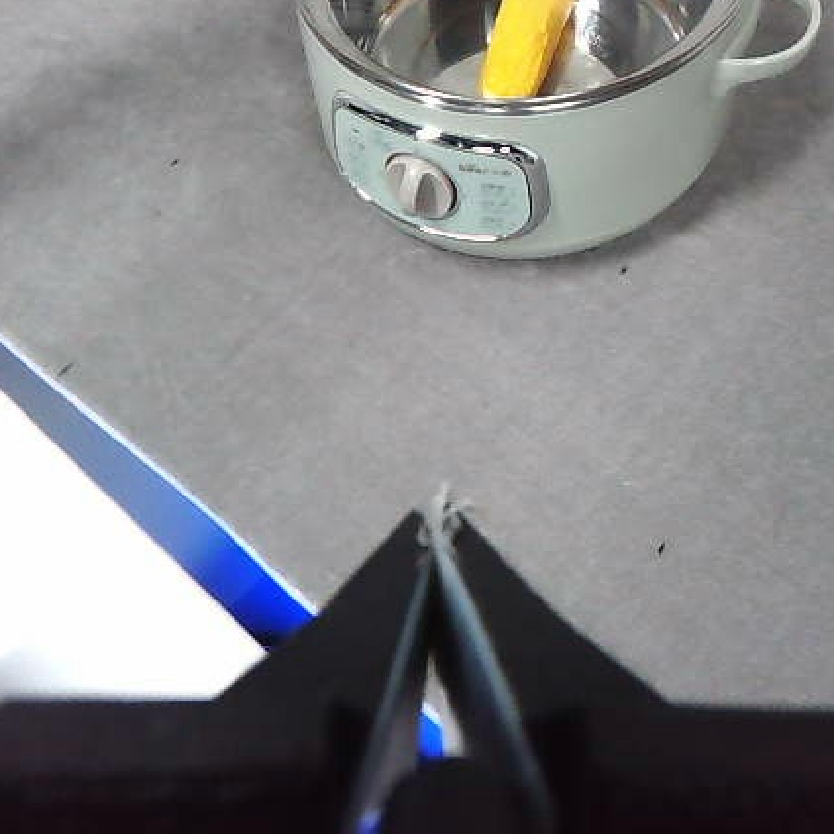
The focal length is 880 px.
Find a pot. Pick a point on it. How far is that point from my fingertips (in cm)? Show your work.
Where the fingertips would meet: pixel (442, 531), depth ~ 13.4 cm
Pot: pixel (538, 106), depth ~ 38.8 cm
Forward = object depth - fingertip depth = 38.8 - 13.4 = 25.4 cm
Right of the fingertips ~ 4.2 cm
Down from the fingertips ~ -13.7 cm
Total distance = sqrt(forward**2 + right**2 + down**2) = sqrt(25.4**2 + 4.2**2 + (-13.7)**2) = 29.2 cm
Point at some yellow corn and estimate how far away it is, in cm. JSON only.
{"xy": [530, 20], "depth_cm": 49.2}
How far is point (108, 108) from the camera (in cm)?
59.3
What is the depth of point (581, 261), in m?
0.512
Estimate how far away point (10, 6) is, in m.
0.646
